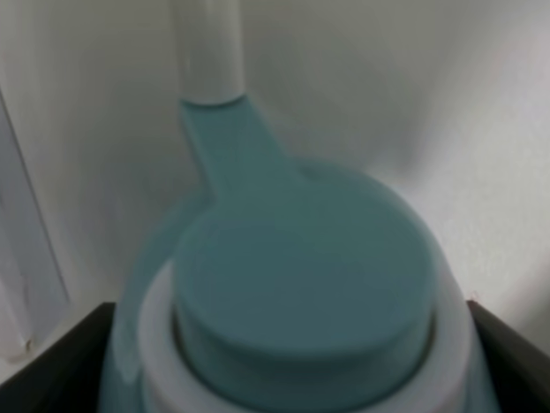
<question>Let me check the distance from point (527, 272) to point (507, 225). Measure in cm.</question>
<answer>about 1.7 cm</answer>
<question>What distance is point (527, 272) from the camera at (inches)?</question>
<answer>about 6.1 in</answer>
